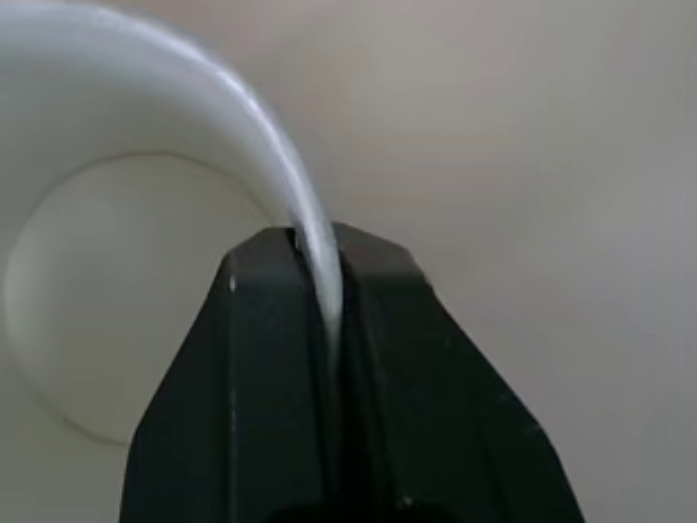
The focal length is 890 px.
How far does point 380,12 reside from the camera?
180mm

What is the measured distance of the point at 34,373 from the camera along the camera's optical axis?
5.99 inches

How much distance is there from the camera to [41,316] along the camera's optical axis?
0.15 metres

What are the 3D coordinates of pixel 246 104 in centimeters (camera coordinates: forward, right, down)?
(8.1, -0.9, -1.4)

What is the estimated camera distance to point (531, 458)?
0.07 meters

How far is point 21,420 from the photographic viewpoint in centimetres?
14.2

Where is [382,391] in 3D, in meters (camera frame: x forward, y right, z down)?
(0.068, 0.002, 0.010)

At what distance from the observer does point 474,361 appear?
7.2 centimetres

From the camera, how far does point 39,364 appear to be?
0.15 metres

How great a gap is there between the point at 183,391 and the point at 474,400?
22mm

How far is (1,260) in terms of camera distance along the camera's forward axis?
146mm

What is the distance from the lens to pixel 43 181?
0.14 metres

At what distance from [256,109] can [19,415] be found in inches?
3.43

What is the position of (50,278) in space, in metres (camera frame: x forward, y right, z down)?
(0.151, -0.052, 0.003)
